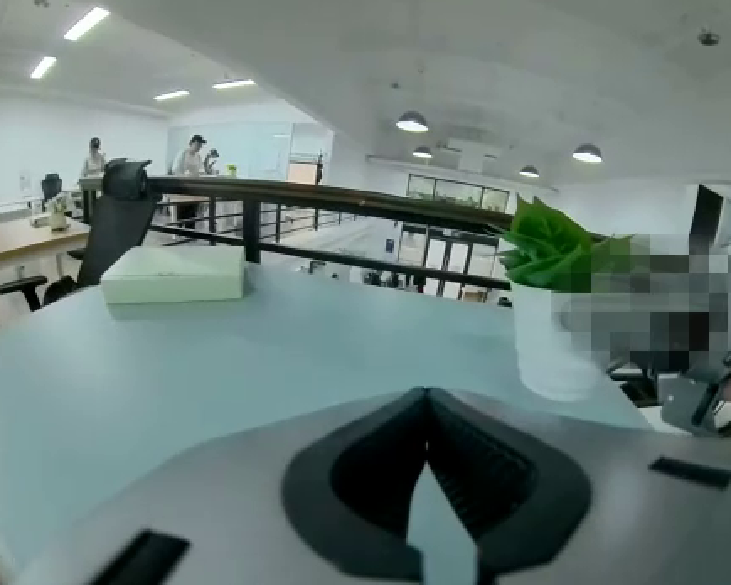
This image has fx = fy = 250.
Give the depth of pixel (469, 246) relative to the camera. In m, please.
Maybe 7.853 metres.
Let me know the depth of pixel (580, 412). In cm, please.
Looks like 29.0 centimetres.
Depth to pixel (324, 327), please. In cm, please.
I'd say 50.7 centimetres.
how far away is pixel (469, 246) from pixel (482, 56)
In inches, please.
roughly 234.0 inches
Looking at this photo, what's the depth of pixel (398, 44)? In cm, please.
The camera is 283.5 centimetres from pixel (398, 44).
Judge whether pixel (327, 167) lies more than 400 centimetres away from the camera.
yes
